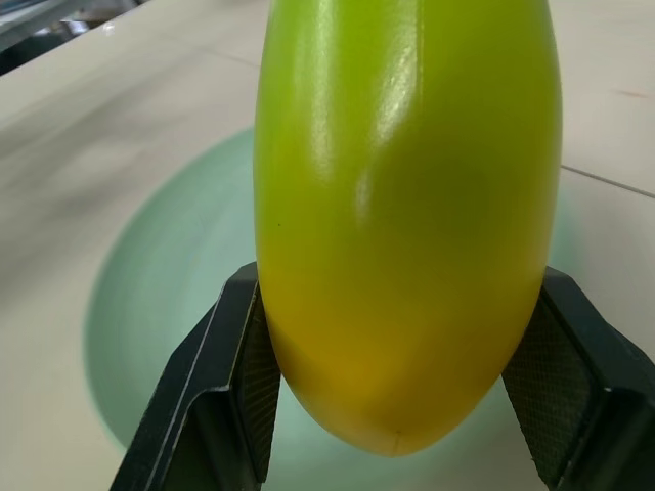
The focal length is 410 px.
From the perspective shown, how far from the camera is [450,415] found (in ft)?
0.218

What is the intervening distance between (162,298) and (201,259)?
0.025m

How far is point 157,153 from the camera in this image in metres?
0.288

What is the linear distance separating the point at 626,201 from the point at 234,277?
0.171m

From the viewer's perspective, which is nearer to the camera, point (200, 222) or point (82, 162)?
point (200, 222)

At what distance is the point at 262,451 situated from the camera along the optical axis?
2.62 inches

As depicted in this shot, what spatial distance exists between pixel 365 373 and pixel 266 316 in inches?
0.78

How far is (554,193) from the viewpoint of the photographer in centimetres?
6.1

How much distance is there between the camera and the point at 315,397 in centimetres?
6.8

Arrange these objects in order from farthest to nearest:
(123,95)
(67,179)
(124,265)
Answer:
(123,95), (67,179), (124,265)

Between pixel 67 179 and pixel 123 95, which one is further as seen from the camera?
pixel 123 95

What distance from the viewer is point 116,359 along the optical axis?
16.1 cm

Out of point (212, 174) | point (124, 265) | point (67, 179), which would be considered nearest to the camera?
point (124, 265)

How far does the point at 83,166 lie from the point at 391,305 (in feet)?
1.076

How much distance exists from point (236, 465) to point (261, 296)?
0.028 metres

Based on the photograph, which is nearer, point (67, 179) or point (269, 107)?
point (269, 107)

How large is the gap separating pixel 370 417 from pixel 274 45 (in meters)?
0.061

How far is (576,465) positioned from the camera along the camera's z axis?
61 millimetres

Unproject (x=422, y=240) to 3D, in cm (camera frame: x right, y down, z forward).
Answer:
(1.3, -0.1, 5.4)

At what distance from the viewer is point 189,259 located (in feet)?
0.636

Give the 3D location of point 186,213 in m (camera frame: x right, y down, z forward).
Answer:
(-0.074, -0.017, 0.220)

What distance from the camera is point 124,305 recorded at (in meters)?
0.183

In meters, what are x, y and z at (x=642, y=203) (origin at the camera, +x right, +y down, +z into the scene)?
(0.131, -0.017, 0.163)
